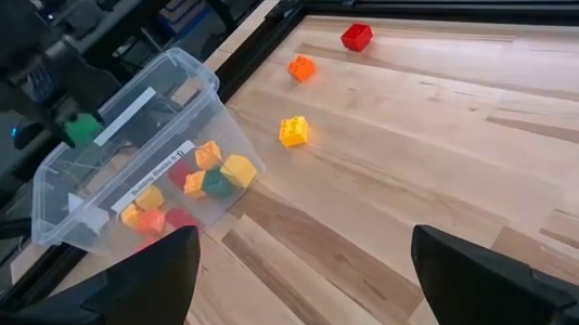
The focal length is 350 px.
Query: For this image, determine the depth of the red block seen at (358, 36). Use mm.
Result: Measured from the camera, the red block seen at (358, 36) is 502 millimetres away.
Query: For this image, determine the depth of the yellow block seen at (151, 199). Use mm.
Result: Measured from the camera, the yellow block seen at (151, 199) is 383 millimetres away.
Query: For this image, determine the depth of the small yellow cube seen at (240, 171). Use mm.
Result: Measured from the camera, the small yellow cube seen at (240, 171) is 439 millimetres away.
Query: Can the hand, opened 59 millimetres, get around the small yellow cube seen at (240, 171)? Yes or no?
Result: Yes.
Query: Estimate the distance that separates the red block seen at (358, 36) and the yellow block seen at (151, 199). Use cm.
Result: Measured in 3D, the distance from the red block seen at (358, 36) to the yellow block seen at (151, 199) is 36.0 centimetres.
